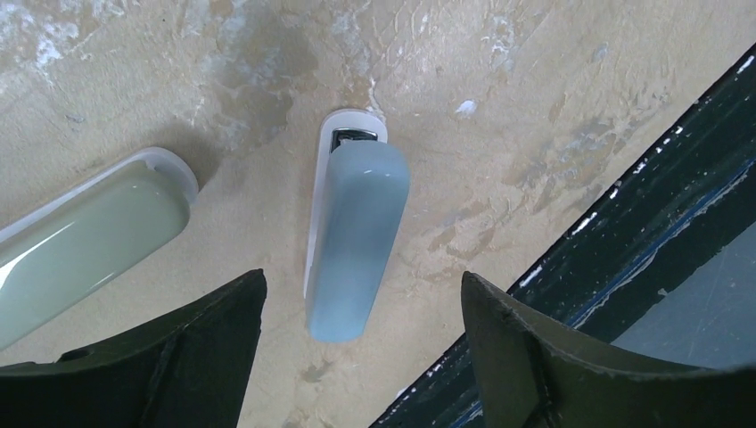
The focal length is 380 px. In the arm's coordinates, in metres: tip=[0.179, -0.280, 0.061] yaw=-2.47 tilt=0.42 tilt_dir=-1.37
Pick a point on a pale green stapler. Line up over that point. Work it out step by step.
Pale green stapler: pixel (89, 241)
Where the gripper would land: (361, 273)
Gap right in the picture ≈ -0.093 m
Gap up in the picture ≈ 0.023 m
Picture right, in the arm's axes = (cos(yaw), sin(yaw)) = (cos(-2.47), sin(-2.47)) = (-0.783, -0.622)
Picture up, in the arm's axes = (-sin(yaw), cos(yaw)) = (0.622, -0.783)
Move = gap right × picture right + gap up × picture up = -0.093 × (-0.783, -0.622) + 0.023 × (0.622, -0.783) = (0.087, 0.040) m
Target = tip + move = (0.179, -0.280) + (0.087, 0.040) = (0.266, -0.240) m
Length of the move = √(0.087² + 0.040²) = 0.096 m
Lined up already (within 0.02 m)? 0.096 ≥ 0.02, so no
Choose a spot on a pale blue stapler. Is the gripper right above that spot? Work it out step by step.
Pale blue stapler: pixel (357, 232)
Where the gripper would land: (361, 273)
Gap right in the picture ≈ -0.002 m
Gap up in the picture ≈ 0.021 m
Picture right, in the arm's axes = (cos(yaw), sin(yaw)) = (cos(-2.47), sin(-2.47)) = (-0.783, -0.622)
Picture up, in the arm's axes = (-sin(yaw), cos(yaw)) = (0.622, -0.783)
Move = gap right × picture right + gap up × picture up = -0.002 × (-0.783, -0.622) + 0.021 × (0.622, -0.783) = (0.015, -0.015) m
Target = tip + move = (0.179, -0.280) + (0.015, -0.015) = (0.194, -0.295) m
Length of the move = √(0.015² + (-0.015)²) = 0.021 m
Lined up (within 0.02 m)? 0.021 ≥ 0.02, so no
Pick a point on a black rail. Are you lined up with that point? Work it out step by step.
Black rail: pixel (624, 232)
Where the gripper would land: (361, 273)
Gap right in the picture ≈ 0.175 m
Gap up in the picture ≈ -0.028 m (measured parallel to the ground, though from here the point appears above the landing spot)
Picture right, in the arm's axes = (cos(yaw), sin(yaw)) = (cos(-2.47), sin(-2.47)) = (-0.783, -0.622)
Picture up, in the arm's axes = (-sin(yaw), cos(yaw)) = (0.622, -0.783)
Move = gap right × picture right + gap up × picture up = 0.175 × (-0.783, -0.622) + (-0.028) × (0.622, -0.783) = (-0.154, -0.087) m
Target = tip + move = (0.179, -0.280) + (-0.154, -0.087) = (0.025, -0.367) m
Length of the move = √((-0.154)² + (-0.087)²) = 0.177 m
Lined up (within 0.02 m)? 0.177 ≥ 0.02, so no
